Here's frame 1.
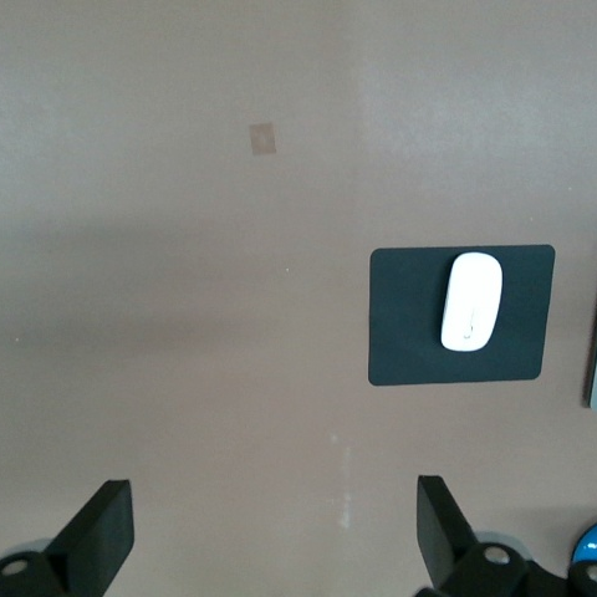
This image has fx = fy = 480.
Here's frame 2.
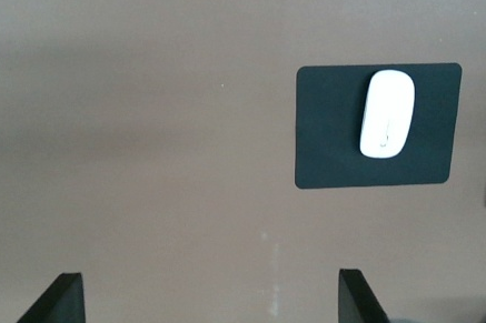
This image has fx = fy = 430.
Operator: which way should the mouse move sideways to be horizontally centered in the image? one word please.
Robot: left
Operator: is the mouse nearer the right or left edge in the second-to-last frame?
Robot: right
